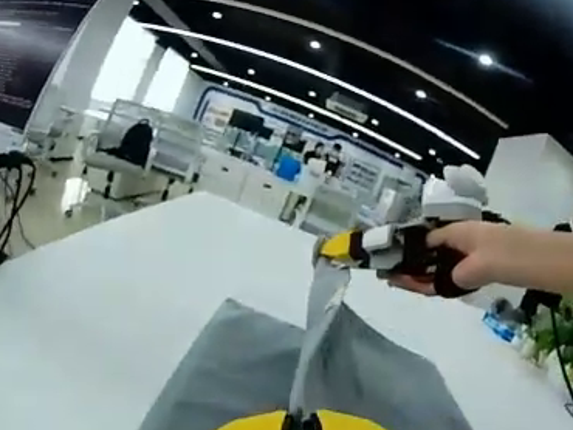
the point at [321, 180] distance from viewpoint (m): 3.3
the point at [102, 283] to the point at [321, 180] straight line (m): 3.0
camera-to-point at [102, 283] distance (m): 0.4
